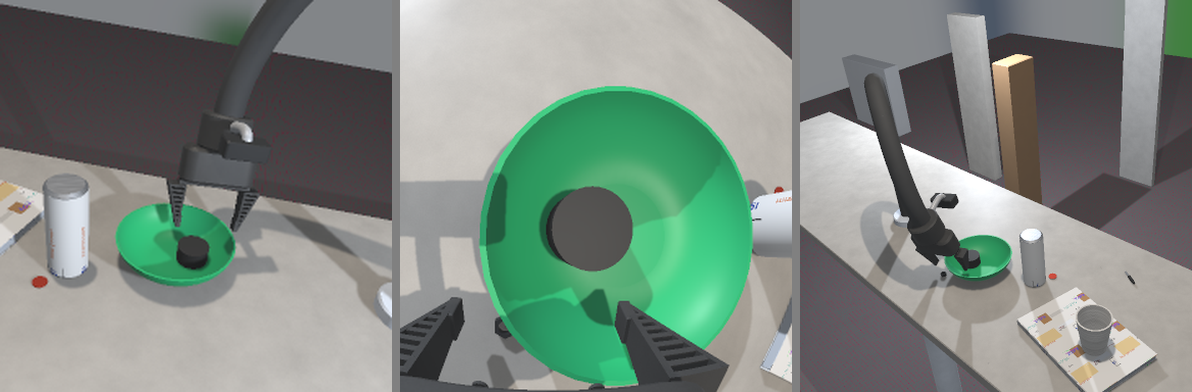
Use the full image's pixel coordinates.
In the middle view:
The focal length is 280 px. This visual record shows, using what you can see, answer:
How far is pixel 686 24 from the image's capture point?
0.236m

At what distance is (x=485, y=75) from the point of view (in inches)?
6.65

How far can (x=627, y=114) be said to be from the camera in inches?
6.55

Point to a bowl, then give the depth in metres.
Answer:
(666,251), 0.186 metres

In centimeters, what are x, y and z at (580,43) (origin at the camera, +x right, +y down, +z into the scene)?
(-0.8, -11.9, 19.5)

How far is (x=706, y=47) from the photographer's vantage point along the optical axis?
238 millimetres

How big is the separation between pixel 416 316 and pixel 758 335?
28.5cm

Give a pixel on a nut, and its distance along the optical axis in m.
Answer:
[499, 330], 0.145 m

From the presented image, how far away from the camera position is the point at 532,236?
154 mm

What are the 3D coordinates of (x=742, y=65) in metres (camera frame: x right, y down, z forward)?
(0.163, -0.139, 0.252)

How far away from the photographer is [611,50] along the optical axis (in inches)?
7.95

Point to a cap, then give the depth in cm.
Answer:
(590, 229), 14.5 cm

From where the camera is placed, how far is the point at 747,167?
0.228 metres

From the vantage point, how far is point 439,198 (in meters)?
0.150
